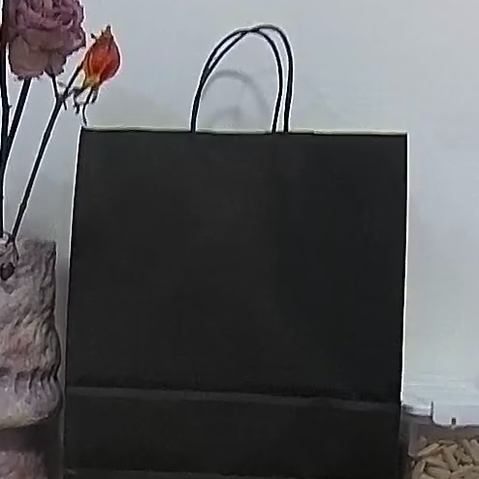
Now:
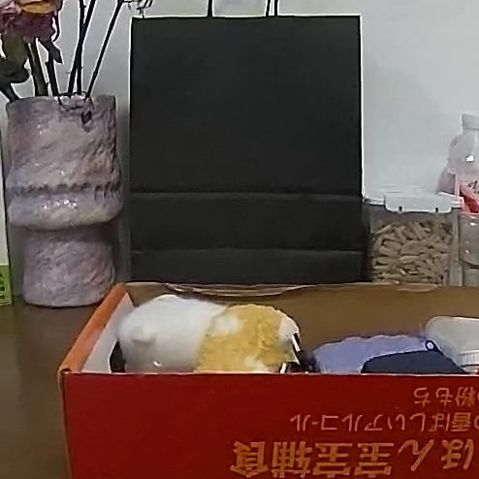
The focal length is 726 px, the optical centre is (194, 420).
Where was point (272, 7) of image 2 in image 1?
[281, 121]
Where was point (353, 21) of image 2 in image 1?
[397, 142]
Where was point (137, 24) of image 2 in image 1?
[86, 138]
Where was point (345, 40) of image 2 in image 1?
[385, 170]
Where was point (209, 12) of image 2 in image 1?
[192, 126]
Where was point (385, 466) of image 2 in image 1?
out of view
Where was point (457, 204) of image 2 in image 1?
out of view
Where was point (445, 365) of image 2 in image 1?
out of view
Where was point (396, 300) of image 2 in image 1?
out of view
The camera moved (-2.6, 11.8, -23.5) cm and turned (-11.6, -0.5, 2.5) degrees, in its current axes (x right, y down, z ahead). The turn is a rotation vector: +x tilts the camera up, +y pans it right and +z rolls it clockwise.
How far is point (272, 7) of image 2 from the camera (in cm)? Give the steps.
In image 1: (281, 121)
Lens distortion: too large to triangulate
Depth ≈ 76.0 cm
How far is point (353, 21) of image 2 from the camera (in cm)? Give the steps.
In image 1: (397, 142)
Lens distortion: too large to triangulate
Depth ≈ 67.2 cm
